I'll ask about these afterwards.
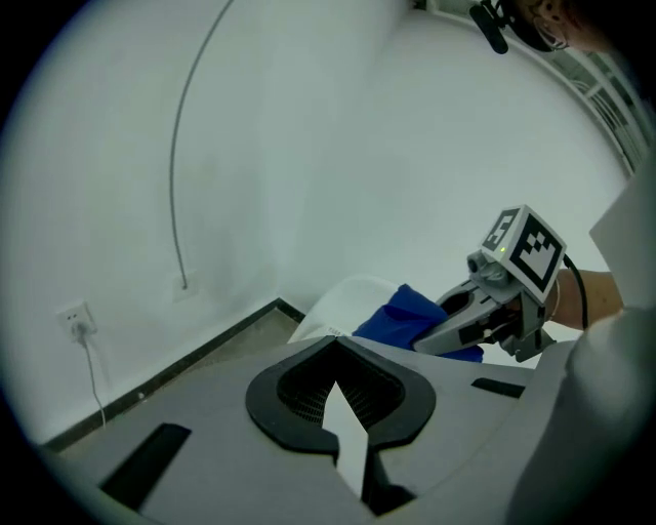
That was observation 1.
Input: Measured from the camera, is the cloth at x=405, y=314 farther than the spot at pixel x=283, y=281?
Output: Nope.
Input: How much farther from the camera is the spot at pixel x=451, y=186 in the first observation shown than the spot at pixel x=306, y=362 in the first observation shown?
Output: Relative to the spot at pixel x=306, y=362 in the first observation shown, the spot at pixel x=451, y=186 in the first observation shown is further back by 20.5 inches.
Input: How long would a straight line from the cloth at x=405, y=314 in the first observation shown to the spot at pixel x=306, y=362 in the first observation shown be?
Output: distance from the cloth at x=405, y=314 in the first observation shown to the spot at pixel x=306, y=362 in the first observation shown is roughly 5.0 inches
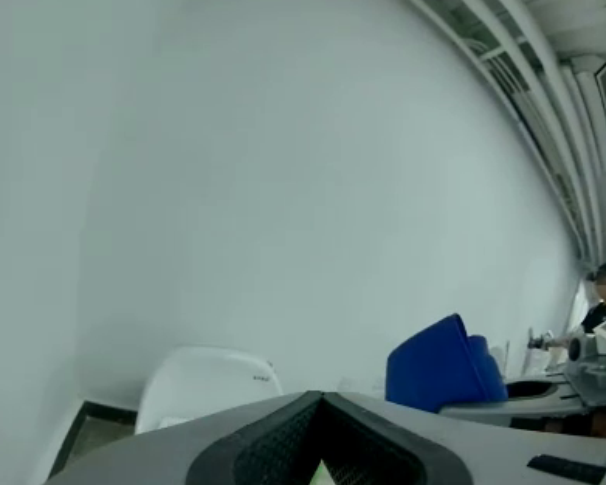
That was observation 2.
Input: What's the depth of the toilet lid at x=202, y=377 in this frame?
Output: Looking through the camera, the toilet lid at x=202, y=377 is about 22.4 inches away.
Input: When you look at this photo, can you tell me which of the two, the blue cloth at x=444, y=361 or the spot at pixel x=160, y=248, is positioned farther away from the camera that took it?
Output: Of the blue cloth at x=444, y=361 and the spot at pixel x=160, y=248, the more remote from the camera is the spot at pixel x=160, y=248.
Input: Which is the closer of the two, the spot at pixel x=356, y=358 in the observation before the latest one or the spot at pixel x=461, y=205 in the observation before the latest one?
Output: Of the spot at pixel x=356, y=358 in the observation before the latest one and the spot at pixel x=461, y=205 in the observation before the latest one, nearest the camera position is the spot at pixel x=356, y=358 in the observation before the latest one.
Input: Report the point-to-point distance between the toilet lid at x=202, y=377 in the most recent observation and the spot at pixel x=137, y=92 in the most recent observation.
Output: The distance separating the toilet lid at x=202, y=377 in the most recent observation and the spot at pixel x=137, y=92 in the most recent observation is roughly 40.3 inches.
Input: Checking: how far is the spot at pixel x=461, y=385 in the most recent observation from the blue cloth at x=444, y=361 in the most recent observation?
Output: A string stretched from the spot at pixel x=461, y=385 in the most recent observation to the blue cloth at x=444, y=361 in the most recent observation would measure 0.9 inches.
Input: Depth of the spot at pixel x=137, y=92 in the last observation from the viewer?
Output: The camera sees the spot at pixel x=137, y=92 in the last observation at a depth of 28.6 inches.
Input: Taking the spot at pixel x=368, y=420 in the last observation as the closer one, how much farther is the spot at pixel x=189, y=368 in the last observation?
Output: Relative to the spot at pixel x=368, y=420 in the last observation, the spot at pixel x=189, y=368 in the last observation is further back by 19.2 inches.
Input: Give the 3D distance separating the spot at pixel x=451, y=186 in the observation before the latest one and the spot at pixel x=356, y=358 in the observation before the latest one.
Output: The straight-line distance between the spot at pixel x=451, y=186 in the observation before the latest one and the spot at pixel x=356, y=358 in the observation before the latest one is 34.0 inches.
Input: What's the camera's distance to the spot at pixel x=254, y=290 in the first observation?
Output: As far as I can tell, the spot at pixel x=254, y=290 in the first observation is 29.6 inches from the camera.
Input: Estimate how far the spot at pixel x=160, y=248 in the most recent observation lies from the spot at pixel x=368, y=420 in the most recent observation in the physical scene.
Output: A string stretched from the spot at pixel x=368, y=420 in the most recent observation to the spot at pixel x=160, y=248 in the most recent observation would measure 36.0 inches.
